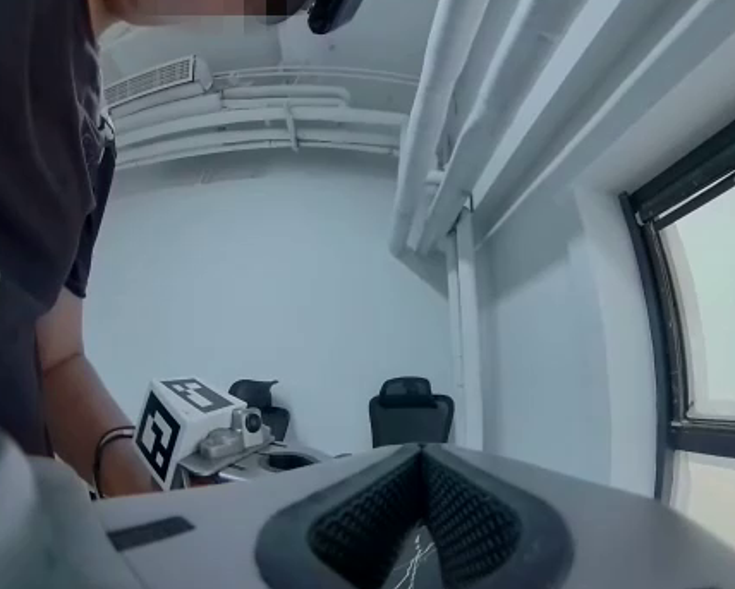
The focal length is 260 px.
- how far behind the spot at (x=529, y=435), depth-wise, is the spot at (x=304, y=265) (feet)? Format: JSON
- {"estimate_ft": 2.9}
- Which is nearest the camera out of the spot at (x=416, y=325) and the spot at (x=543, y=145)? Format: JSON
- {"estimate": "spot at (x=543, y=145)"}
- If I'm looking through this camera, how far away is the spot at (x=242, y=411) (feet)? Format: JSON
- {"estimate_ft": 0.7}
- Straight-line distance, the spot at (x=304, y=265) to the spot at (x=529, y=435) (feet)? Format: JSON
- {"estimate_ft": 5.2}
- the camera and the spot at (x=258, y=390) more than 10 ft apart? Format: JSON
- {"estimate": false}
- If you measured straight from the spot at (x=543, y=145) to the spot at (x=416, y=325) with a ruler, what would you get (feet)? Format: JSON
- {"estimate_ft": 3.9}
- What is the Euclidean distance between the spot at (x=258, y=390) and the spot at (x=407, y=356) (feet)? Format: JSON
- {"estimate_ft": 2.9}
- What's the z-distance of the spot at (x=407, y=356) from the camera (feet)? Format: JSON
- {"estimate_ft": 5.1}
